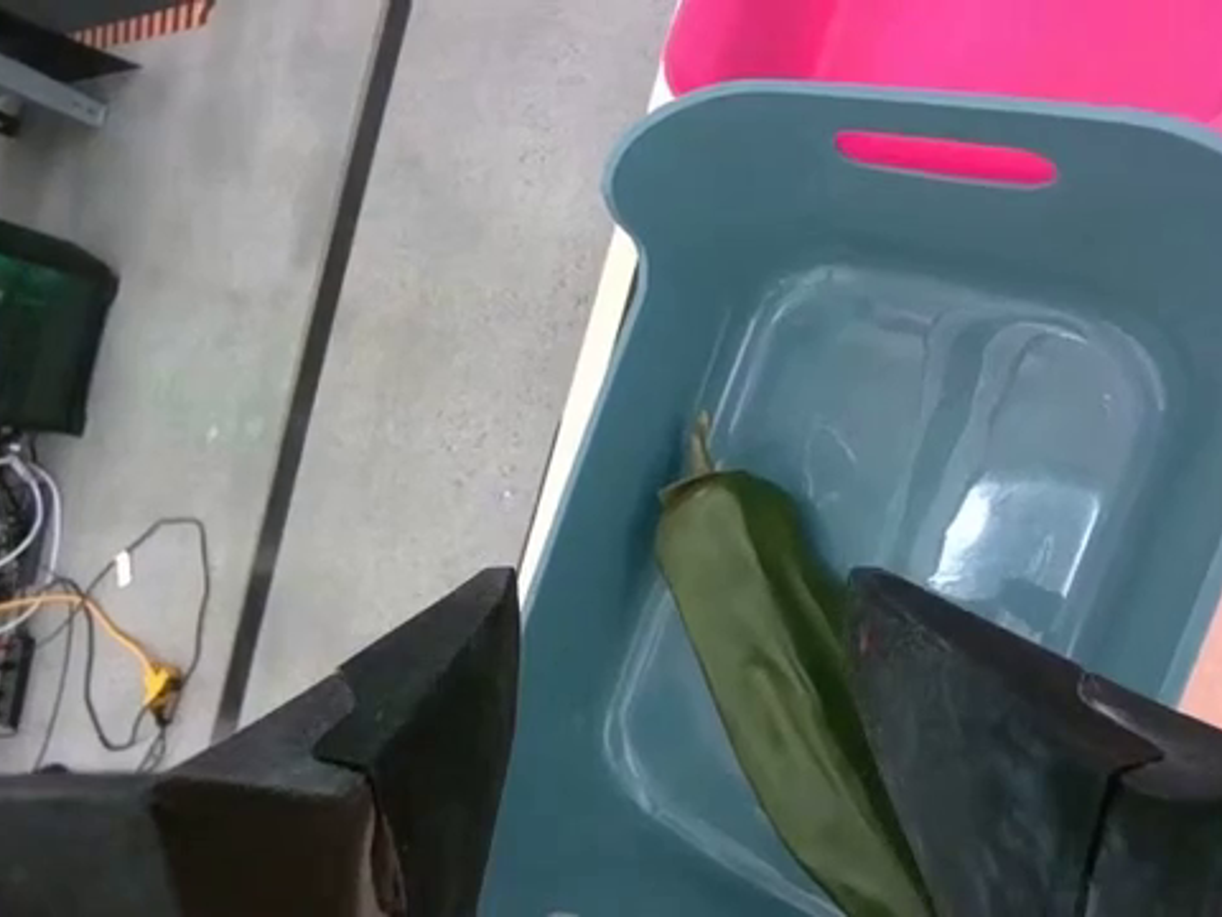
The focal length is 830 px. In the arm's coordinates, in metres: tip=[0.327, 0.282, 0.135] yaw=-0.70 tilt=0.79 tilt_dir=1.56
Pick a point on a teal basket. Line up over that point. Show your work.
Teal basket: pixel (1210, 306)
Where the gripper would land: (920, 635)
Offset right in the picture ≈ 0.070 m
Offset up in the picture ≈ 0.061 m
Picture right, in the arm's axes = (cos(yaw), sin(yaw)) = (cos(-0.70), sin(-0.70)) = (0.765, -0.644)
Picture up, in the arm's axes = (-sin(yaw), cos(yaw)) = (0.644, 0.765)
Move = offset right × picture right + offset up × picture up = 0.070 × (0.765, -0.644) + 0.061 × (0.644, 0.765) = (0.093, 0.002) m
Goal = tip + move = (0.327, 0.282) + (0.093, 0.002) = (0.420, 0.284) m
Distance to move = √(0.093² + 0.002²) = 0.093 m
Already lined up (within 0.02 m)? 0.093 ≥ 0.02, so no
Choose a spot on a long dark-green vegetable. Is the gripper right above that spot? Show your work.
Long dark-green vegetable: pixel (765, 666)
Where the gripper would land: (920, 635)
Offset right in the picture ≈ -0.032 m
Offset up in the picture ≈ -0.009 m
Picture right, in the arm's axes = (cos(yaw), sin(yaw)) = (cos(-0.70), sin(-0.70)) = (0.765, -0.644)
Picture up, in the arm's axes = (-sin(yaw), cos(yaw)) = (0.644, 0.765)
Move = offset right × picture right + offset up × picture up = -0.032 × (0.765, -0.644) + (-0.009) × (0.644, 0.765) = (-0.030, 0.014) m
Goal = tip + move = (0.327, 0.282) + (-0.030, 0.014) = (0.297, 0.296) m
Distance to move = √((-0.030)² + 0.014²) = 0.033 m
Lined up (within 0.02 m)? 0.033 ≥ 0.02, so no
